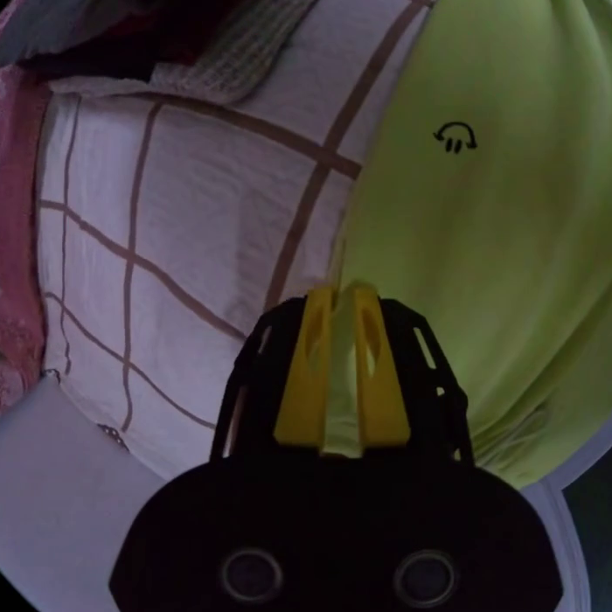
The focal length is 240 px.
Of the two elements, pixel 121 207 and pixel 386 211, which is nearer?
pixel 386 211

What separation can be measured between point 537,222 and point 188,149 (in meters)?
0.308

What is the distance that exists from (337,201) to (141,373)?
0.362 meters

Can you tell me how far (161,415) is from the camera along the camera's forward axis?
0.342 m

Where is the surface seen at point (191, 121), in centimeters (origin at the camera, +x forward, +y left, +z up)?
(17.6, 11.2, 16.8)

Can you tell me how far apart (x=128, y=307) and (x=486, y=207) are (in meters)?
0.399

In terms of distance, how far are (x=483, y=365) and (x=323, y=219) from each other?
19.4 centimetres

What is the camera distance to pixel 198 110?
6.72 inches

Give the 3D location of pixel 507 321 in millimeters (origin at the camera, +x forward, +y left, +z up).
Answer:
(161, -169, -15)

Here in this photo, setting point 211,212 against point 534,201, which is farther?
point 211,212

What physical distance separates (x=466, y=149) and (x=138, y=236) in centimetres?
32.6

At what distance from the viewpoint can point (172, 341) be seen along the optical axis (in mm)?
272

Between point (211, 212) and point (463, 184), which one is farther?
point (211, 212)

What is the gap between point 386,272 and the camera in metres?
0.178

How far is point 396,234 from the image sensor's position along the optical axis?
16.4 cm

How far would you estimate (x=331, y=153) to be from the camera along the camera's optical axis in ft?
0.524

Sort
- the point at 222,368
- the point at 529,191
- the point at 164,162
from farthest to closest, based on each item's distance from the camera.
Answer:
the point at 222,368 > the point at 164,162 > the point at 529,191

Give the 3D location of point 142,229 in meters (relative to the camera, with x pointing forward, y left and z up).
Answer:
(0.231, 0.183, 0.081)

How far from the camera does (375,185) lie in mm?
157

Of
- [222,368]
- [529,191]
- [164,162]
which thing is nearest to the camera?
[529,191]

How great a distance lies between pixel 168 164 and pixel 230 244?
0.110 m

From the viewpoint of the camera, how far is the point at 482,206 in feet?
0.456

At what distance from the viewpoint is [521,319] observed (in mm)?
155
